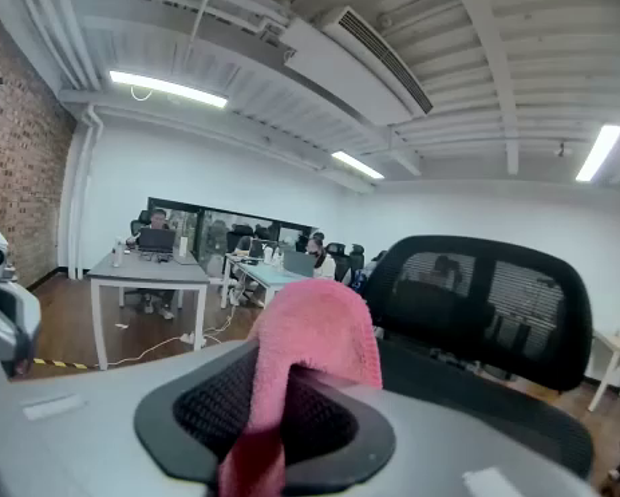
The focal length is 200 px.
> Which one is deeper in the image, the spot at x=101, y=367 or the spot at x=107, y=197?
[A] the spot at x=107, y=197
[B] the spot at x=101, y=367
A
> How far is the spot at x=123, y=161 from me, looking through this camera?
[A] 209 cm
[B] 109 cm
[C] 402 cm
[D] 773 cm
A
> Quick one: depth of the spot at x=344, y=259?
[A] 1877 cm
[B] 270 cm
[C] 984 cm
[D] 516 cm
B
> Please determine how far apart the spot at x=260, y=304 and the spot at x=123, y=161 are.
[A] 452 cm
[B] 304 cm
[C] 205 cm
B
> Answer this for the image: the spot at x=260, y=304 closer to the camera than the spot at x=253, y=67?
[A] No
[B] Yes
A
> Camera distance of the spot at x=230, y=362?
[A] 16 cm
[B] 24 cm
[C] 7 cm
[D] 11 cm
C
